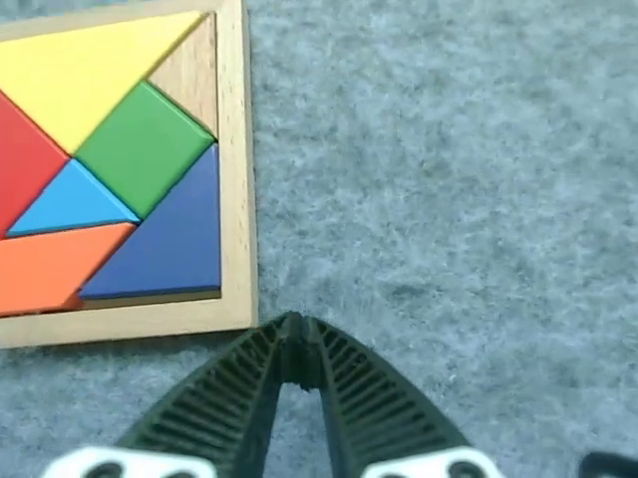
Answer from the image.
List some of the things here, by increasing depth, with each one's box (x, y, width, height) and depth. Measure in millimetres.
- blue triangle block: [80, 145, 141, 155]; 143 mm
- orange parallelogram block: [0, 223, 135, 94]; 146 mm
- wooden puzzle tray: [0, 0, 257, 348]; 147 mm
- blue triangle block: [7, 159, 133, 78]; 149 mm
- green square block: [76, 82, 138, 137]; 151 mm
- red triangle block: [0, 92, 70, 147]; 155 mm
- yellow triangle block: [0, 12, 205, 142]; 161 mm

